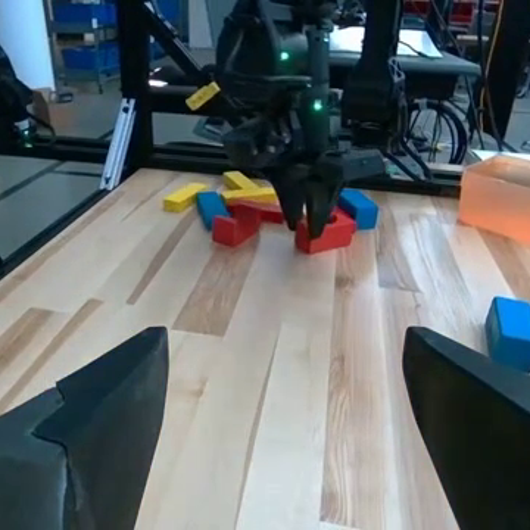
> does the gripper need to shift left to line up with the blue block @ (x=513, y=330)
no
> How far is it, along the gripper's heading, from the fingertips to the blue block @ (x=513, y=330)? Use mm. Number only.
226
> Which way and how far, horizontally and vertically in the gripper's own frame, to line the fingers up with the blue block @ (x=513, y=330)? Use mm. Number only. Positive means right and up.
(195, -115)
